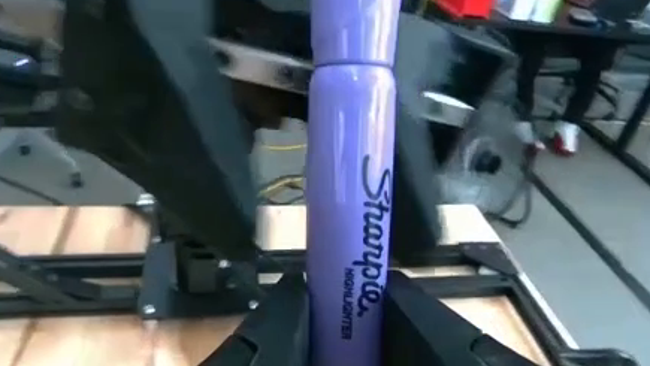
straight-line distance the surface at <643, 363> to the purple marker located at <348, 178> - 2019 mm
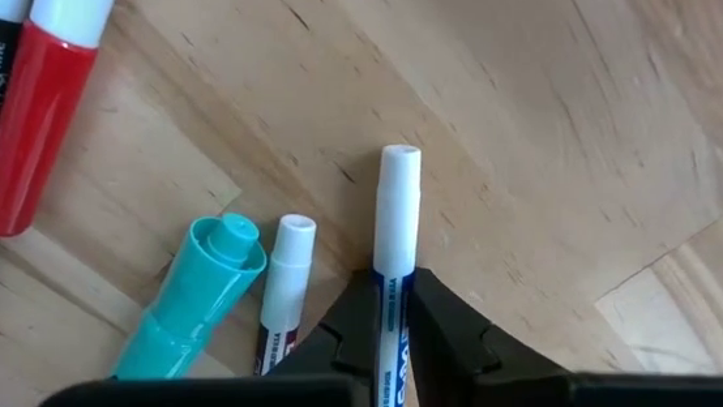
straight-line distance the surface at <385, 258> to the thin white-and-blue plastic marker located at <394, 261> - 2 mm
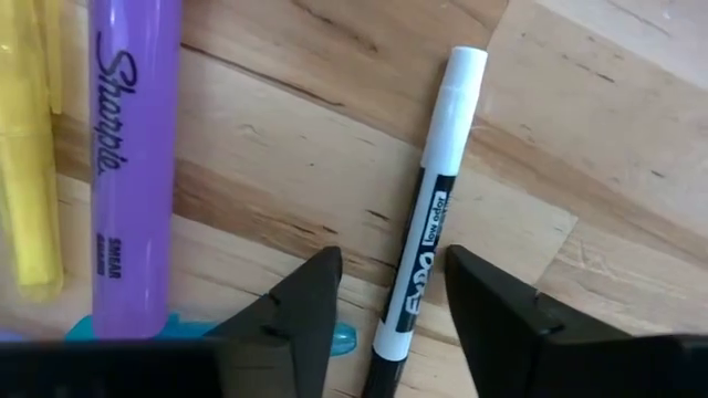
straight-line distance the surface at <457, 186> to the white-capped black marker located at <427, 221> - 11 mm
